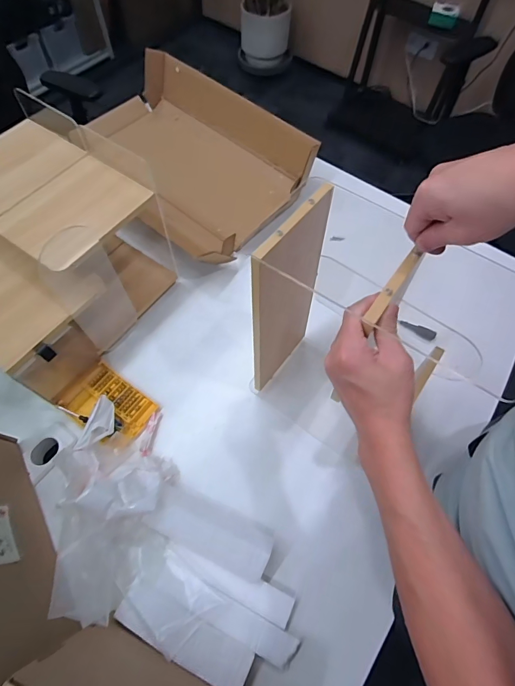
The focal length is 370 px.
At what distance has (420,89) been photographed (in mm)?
2033

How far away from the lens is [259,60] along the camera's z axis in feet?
7.53

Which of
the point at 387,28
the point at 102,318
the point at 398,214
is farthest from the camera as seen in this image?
the point at 387,28

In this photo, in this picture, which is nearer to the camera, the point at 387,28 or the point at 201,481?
the point at 201,481

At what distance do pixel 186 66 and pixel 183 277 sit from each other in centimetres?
59.2

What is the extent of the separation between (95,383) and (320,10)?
2.54 meters

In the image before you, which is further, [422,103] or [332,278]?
[422,103]

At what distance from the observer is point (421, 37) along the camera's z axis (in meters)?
1.91

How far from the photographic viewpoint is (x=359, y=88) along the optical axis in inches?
92.17

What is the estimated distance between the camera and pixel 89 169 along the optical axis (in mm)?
609

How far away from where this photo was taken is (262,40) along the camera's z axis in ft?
7.25

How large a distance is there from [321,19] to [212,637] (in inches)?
112.96

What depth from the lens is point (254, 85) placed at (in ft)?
7.84

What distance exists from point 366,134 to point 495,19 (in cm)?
69.6

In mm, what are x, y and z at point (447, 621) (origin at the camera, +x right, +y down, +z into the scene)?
(141, 207, 272)

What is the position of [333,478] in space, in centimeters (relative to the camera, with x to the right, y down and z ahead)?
(13.7, 24.4, 66.0)

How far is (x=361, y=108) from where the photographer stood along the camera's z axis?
2103mm

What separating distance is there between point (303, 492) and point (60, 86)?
1.60 meters

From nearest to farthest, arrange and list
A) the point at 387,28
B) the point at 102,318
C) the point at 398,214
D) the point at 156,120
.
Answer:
the point at 102,318
the point at 398,214
the point at 156,120
the point at 387,28

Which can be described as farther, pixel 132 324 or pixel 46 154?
pixel 132 324

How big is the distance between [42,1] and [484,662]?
295.6cm

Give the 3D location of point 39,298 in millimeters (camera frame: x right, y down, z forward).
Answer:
(-352, -71, 593)

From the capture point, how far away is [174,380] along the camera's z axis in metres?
0.71
